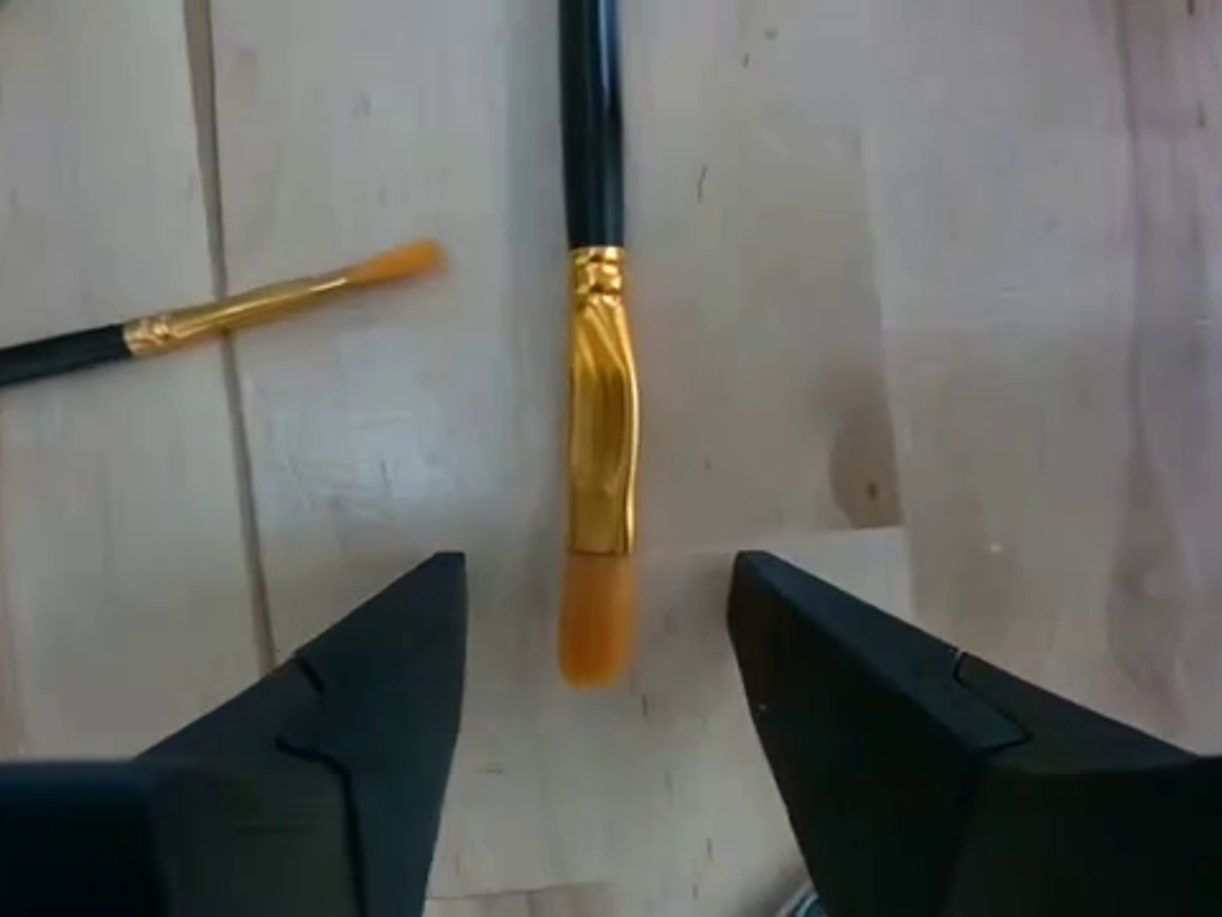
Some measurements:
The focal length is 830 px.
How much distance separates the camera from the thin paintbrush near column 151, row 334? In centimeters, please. 10.6 cm
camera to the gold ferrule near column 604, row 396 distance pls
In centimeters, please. 10.4 cm
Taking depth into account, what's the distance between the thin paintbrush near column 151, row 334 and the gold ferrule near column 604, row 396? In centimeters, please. 5.9 cm
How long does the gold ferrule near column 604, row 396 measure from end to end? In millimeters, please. 38 mm
